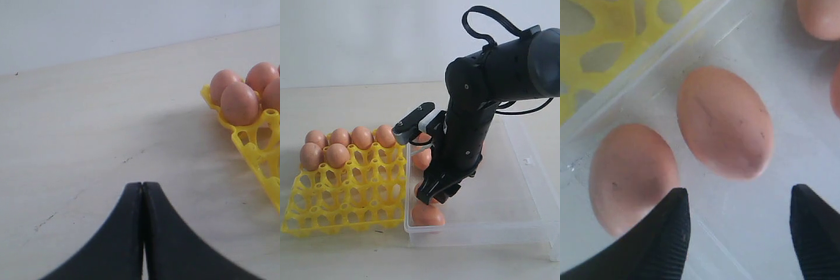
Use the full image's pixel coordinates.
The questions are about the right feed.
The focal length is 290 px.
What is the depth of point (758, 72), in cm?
16.4
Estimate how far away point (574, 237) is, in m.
0.18
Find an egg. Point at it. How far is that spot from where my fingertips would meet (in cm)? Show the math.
Where the fingertips would meet: pixel (739, 208), depth ≈ 12.0 cm
Egg: pixel (723, 129), depth ≈ 12.8 cm
Forward = object depth - fingertip depth = 12.8 - 12.0 = 0.8 cm
Right of the fingertips ≈ -0.7 cm
Down from the fingertips ≈ -3.2 cm
Distance = √(forward² + right² + down²) = √(0.8² + (-0.7)² + (-3.2)²) = 3.4 cm
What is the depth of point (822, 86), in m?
0.17
